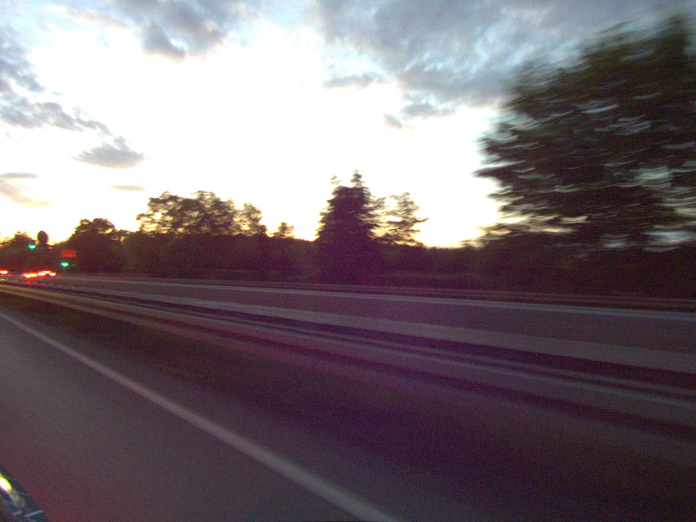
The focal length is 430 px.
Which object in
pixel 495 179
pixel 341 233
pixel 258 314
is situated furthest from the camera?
pixel 341 233

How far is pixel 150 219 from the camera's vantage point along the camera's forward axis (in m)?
60.0

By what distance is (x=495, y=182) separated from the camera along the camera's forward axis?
2380 centimetres

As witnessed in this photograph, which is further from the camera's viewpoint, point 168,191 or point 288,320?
point 168,191

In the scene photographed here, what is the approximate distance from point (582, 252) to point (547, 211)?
2331 millimetres

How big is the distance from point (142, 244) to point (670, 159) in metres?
59.2

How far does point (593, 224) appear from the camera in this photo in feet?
63.4

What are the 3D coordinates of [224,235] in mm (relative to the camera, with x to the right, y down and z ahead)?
(-15788, -3191, 55314)

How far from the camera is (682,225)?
18.1m

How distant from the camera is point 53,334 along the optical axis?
30.0 feet

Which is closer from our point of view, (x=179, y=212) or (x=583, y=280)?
(x=583, y=280)

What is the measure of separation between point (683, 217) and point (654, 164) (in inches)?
121

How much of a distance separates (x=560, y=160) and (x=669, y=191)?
20.9 feet

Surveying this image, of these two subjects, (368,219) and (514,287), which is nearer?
(514,287)

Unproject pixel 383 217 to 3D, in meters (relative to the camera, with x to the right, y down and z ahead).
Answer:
(3.73, -4.52, 46.69)

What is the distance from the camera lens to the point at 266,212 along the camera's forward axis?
194 ft

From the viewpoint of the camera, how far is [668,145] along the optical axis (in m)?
17.0

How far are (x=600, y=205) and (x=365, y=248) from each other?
70.8 feet

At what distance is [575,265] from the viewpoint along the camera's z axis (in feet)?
64.3

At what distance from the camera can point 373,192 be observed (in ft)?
150

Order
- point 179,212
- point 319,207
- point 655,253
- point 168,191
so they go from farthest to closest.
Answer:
point 168,191, point 179,212, point 319,207, point 655,253

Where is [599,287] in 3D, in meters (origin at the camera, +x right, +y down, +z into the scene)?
(10.73, 1.08, 18.68)

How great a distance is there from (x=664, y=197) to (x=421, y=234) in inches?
1267
